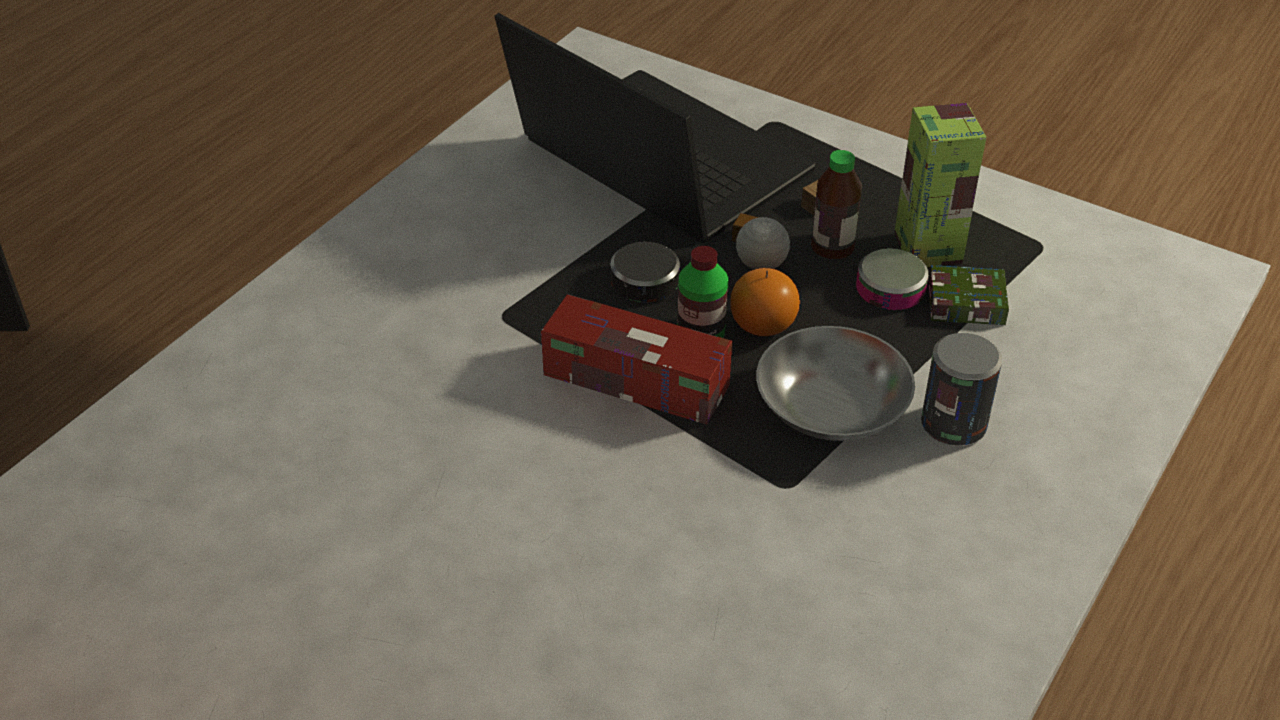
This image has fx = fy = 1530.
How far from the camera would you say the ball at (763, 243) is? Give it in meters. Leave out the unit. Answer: 1.88
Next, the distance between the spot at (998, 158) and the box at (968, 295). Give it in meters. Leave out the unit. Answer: 1.47
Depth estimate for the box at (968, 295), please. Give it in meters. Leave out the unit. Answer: 1.85
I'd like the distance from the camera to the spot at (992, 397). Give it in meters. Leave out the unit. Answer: 1.67
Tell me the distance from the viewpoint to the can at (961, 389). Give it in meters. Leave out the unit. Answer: 1.64
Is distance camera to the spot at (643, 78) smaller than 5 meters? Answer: Yes
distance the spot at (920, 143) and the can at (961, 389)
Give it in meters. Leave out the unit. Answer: 0.35
